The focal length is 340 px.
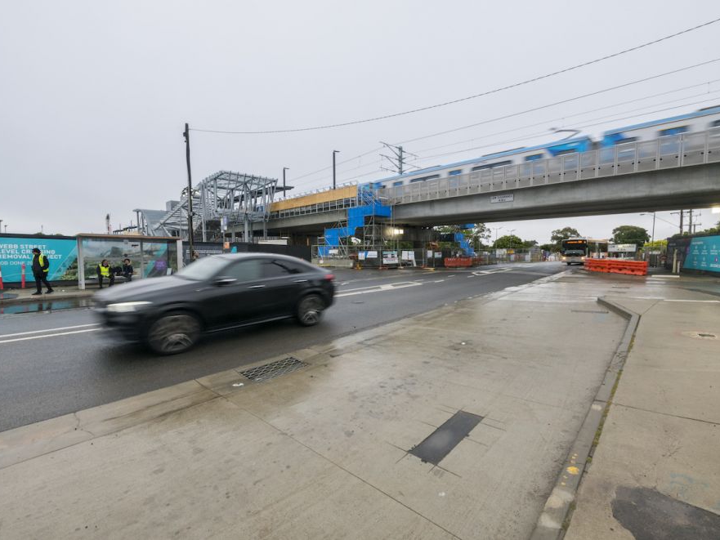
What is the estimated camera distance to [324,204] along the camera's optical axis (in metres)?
39.1

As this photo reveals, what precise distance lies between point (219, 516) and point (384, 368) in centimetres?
276

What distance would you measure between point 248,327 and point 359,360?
10.7ft

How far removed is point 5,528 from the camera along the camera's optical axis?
1.98m

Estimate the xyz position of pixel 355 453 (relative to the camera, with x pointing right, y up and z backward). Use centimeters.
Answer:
(-3, -144, -267)

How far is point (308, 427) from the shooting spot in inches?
121

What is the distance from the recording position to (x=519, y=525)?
1927mm

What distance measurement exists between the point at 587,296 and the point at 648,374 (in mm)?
8757

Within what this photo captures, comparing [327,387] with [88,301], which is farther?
[88,301]

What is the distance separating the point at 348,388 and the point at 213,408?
1420 millimetres

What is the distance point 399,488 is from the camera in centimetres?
226

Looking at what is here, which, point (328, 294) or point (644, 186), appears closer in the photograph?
point (328, 294)

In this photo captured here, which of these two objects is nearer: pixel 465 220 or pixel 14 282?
pixel 14 282

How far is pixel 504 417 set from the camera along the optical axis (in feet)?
10.4

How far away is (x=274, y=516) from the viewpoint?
2.03 meters

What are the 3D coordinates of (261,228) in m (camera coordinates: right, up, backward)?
(-15.02, 6.39, -52.61)

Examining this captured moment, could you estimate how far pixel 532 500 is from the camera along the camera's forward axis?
214 centimetres

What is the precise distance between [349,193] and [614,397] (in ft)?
109

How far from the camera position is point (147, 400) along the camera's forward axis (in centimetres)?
368

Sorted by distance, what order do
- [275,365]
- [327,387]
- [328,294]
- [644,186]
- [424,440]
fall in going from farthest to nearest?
[644,186] > [328,294] > [275,365] > [327,387] > [424,440]

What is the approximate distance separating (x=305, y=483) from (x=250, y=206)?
4819 centimetres

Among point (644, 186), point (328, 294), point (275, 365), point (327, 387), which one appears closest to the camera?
point (327, 387)

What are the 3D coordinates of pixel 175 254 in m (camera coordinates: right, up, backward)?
(-8.91, 0.75, -16.68)
